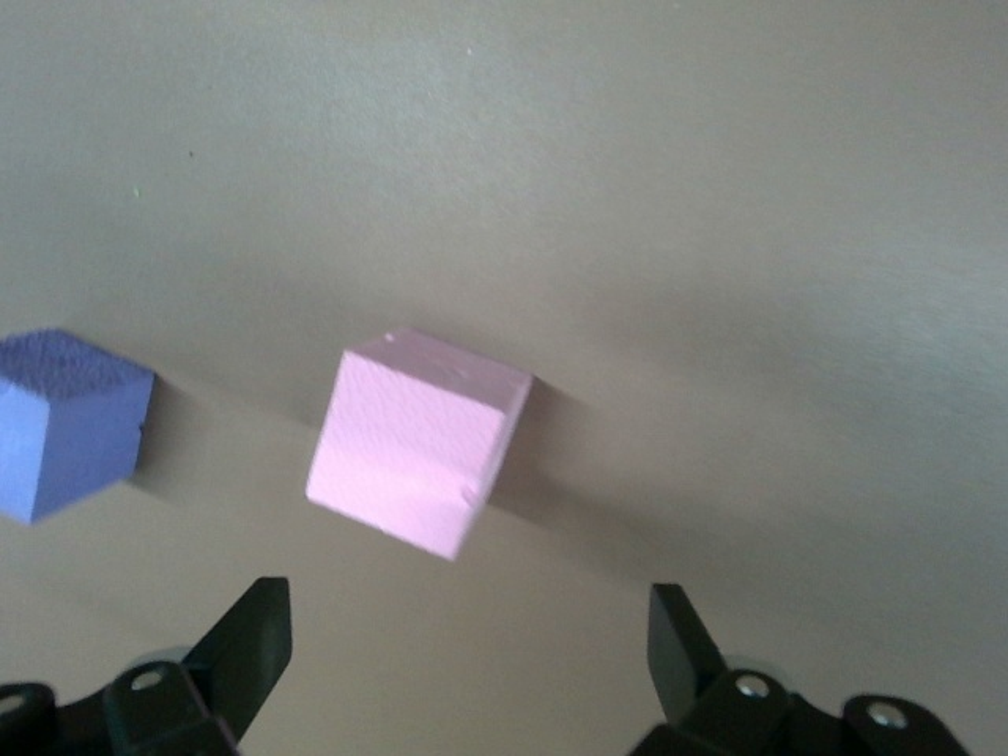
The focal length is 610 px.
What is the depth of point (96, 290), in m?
0.291
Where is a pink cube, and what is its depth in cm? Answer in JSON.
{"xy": [422, 462], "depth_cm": 21.4}
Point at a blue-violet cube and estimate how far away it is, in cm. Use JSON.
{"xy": [62, 422], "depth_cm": 25.3}
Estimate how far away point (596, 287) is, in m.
0.248
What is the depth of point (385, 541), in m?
0.296
